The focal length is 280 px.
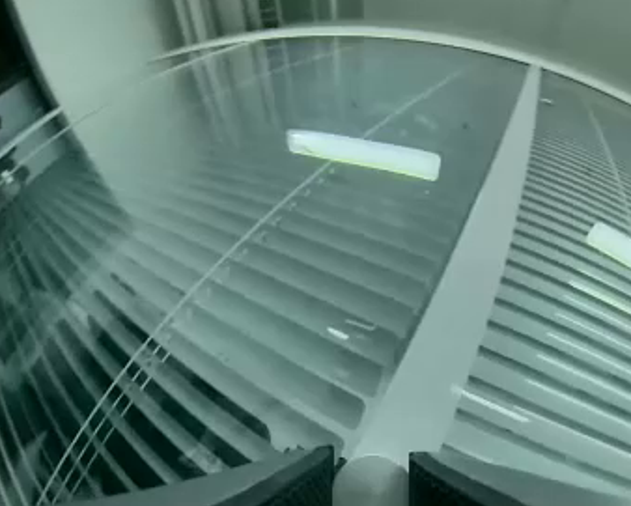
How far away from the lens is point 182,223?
0.890ft

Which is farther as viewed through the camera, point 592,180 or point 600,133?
point 600,133

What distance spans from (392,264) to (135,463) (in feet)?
0.693

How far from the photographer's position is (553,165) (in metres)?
0.260

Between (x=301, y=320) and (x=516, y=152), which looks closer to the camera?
(x=301, y=320)

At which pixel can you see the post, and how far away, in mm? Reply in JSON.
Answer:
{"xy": [469, 258], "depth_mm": 147}

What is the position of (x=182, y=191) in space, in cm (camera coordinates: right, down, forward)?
(-14.9, -7.1, 31.3)

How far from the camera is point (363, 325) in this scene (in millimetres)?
165

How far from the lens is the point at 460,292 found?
5.17 inches

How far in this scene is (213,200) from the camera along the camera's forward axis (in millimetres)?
288

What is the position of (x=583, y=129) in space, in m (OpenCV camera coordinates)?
(0.443, -0.242, 0.349)

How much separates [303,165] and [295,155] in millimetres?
26

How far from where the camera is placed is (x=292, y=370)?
0.153m

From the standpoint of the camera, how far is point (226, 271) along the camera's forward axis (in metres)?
0.216

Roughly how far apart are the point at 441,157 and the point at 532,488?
311 mm

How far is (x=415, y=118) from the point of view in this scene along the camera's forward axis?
0.373 metres

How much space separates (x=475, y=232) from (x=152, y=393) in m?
0.230

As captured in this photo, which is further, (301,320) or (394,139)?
(394,139)

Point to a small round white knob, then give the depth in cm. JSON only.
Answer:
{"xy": [372, 495], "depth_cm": 8.1}
